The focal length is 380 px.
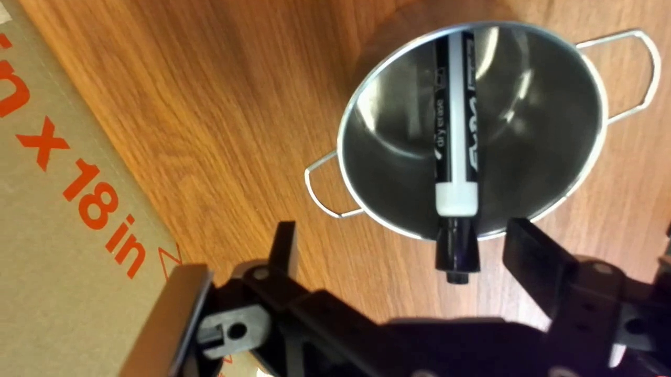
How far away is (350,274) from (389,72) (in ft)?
0.546

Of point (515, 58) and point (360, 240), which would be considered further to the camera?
point (360, 240)

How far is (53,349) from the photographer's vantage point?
0.650ft

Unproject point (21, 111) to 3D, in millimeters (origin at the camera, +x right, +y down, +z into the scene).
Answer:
(-164, -41, 201)

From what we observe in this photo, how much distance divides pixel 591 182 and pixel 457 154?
0.131 m

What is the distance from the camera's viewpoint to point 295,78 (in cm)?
21.1

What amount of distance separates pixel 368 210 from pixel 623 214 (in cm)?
19.2

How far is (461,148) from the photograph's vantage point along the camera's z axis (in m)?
0.162

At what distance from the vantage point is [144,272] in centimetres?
27.3

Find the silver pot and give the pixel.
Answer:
[342,131]

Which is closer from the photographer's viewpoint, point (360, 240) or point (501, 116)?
point (501, 116)

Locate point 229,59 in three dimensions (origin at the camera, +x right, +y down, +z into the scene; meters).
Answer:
(-0.058, -0.071, 0.208)

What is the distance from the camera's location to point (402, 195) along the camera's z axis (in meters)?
0.191

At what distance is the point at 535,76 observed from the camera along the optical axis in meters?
0.179

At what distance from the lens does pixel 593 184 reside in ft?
0.782

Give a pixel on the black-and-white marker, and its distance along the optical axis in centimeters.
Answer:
(457, 196), 16.1 centimeters

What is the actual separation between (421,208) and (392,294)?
15.1cm

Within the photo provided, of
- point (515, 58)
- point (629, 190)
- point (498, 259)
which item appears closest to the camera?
point (515, 58)

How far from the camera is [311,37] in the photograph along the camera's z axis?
0.198 metres
